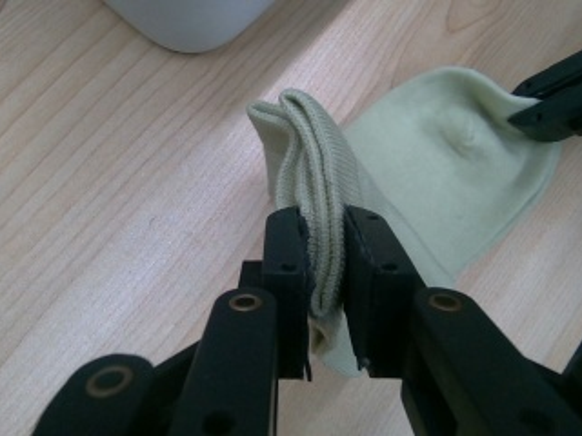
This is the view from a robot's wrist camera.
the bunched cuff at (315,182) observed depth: 9.7 cm
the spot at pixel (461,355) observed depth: 5.8 cm
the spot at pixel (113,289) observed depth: 15.8 cm
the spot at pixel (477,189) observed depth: 17.5 cm
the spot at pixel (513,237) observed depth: 17.8 cm
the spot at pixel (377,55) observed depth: 18.5 cm
